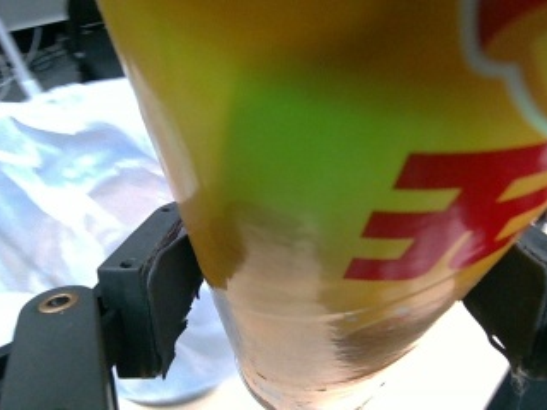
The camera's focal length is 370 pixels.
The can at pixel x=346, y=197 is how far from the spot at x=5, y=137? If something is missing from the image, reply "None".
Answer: About 33.0 centimeters, straight-line.
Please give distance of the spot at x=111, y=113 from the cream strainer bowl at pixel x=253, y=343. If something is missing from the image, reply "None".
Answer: None
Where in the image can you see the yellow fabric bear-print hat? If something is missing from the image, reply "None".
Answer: None
